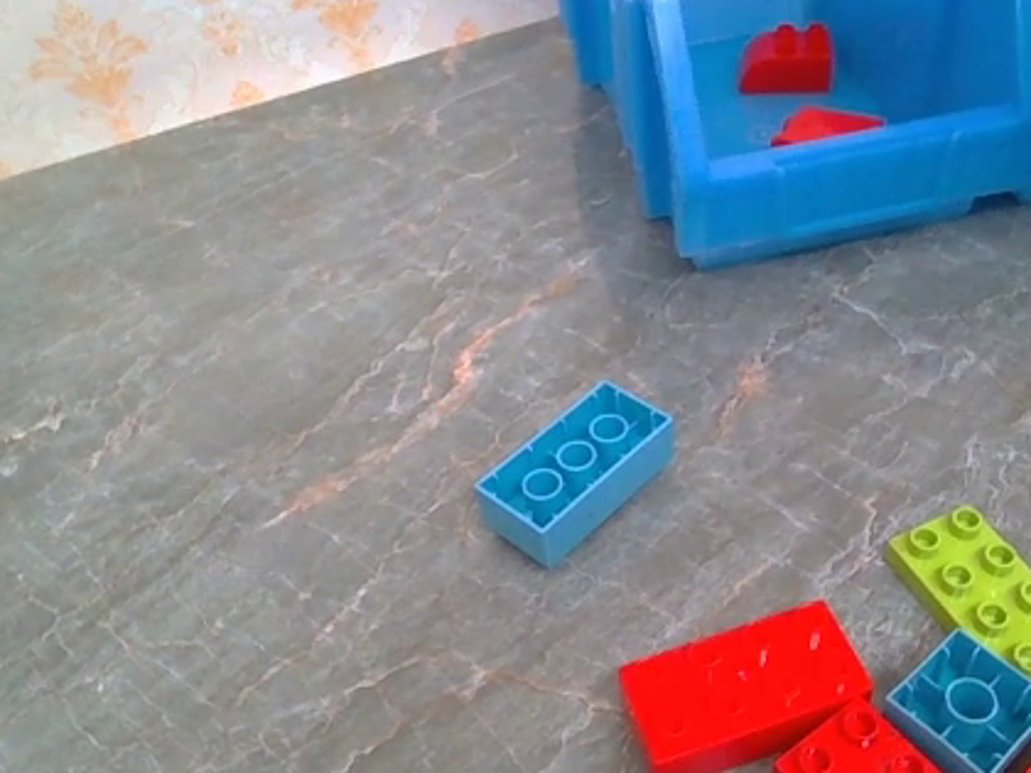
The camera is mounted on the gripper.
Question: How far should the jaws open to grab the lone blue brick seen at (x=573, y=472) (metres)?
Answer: Probably around 0.037 m.

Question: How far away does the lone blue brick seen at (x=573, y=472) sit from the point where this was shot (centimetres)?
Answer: 31.3 cm or so.

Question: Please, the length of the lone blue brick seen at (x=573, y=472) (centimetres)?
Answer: It's about 6.8 cm long.

